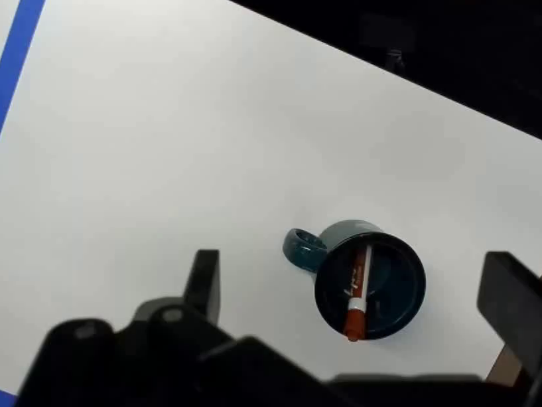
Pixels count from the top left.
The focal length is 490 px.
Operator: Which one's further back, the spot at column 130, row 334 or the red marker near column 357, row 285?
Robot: The red marker near column 357, row 285
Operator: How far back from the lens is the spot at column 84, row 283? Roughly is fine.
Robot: About 53 cm
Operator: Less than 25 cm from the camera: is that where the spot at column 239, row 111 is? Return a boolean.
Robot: False
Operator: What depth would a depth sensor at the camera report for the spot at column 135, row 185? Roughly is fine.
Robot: About 52 cm
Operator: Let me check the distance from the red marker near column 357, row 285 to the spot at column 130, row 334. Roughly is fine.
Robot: About 38 cm
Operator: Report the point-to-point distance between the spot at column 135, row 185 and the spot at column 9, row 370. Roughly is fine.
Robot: About 27 cm
